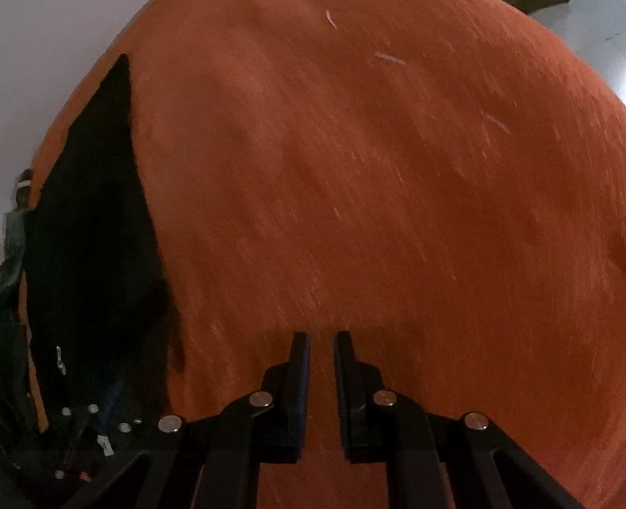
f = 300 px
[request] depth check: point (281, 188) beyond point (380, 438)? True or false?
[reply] true
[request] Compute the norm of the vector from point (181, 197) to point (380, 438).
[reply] approximately 0.245 meters
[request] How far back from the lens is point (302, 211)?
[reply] approximately 0.194 meters
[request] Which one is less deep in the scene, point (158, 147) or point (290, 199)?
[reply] point (290, 199)
